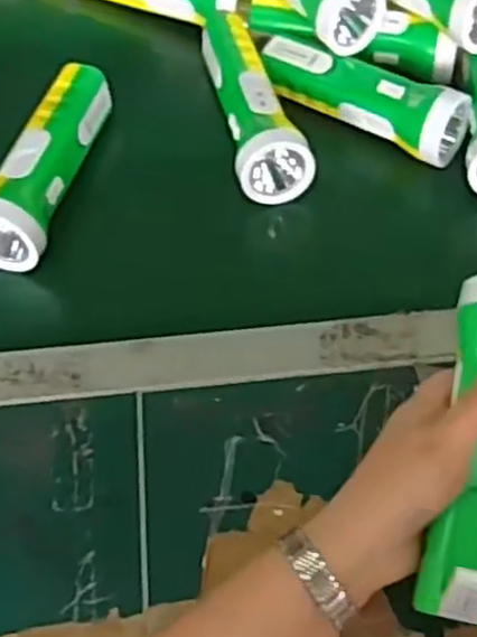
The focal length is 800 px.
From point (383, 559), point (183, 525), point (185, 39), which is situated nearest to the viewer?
point (383, 559)

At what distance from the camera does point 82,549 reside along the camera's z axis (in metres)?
0.449

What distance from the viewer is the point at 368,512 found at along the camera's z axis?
13.51 inches

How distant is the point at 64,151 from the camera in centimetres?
59.9

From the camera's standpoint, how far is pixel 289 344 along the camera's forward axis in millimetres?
520

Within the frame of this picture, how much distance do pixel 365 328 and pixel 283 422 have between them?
0.291 ft

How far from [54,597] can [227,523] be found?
0.102 metres

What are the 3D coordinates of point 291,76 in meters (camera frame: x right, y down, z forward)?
(0.043, -0.184, 0.644)

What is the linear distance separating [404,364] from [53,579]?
0.247 meters

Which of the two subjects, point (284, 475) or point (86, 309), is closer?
point (284, 475)

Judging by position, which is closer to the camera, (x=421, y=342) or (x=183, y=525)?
(x=183, y=525)

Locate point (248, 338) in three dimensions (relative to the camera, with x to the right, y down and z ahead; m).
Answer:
(0.007, 0.014, 0.522)

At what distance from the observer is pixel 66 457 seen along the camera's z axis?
483 mm

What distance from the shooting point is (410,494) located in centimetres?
34.7

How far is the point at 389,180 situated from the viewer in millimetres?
637

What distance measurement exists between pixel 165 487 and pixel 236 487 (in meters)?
0.042

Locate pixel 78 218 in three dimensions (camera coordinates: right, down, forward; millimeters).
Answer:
(-119, -73, 636)

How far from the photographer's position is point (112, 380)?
51.5 cm

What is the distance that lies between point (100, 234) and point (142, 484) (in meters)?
0.233

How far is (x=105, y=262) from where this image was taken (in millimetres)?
624

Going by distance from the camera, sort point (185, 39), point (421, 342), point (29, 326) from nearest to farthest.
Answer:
point (421, 342) → point (29, 326) → point (185, 39)

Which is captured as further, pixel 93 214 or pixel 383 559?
pixel 93 214

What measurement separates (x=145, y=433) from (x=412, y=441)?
0.194 metres
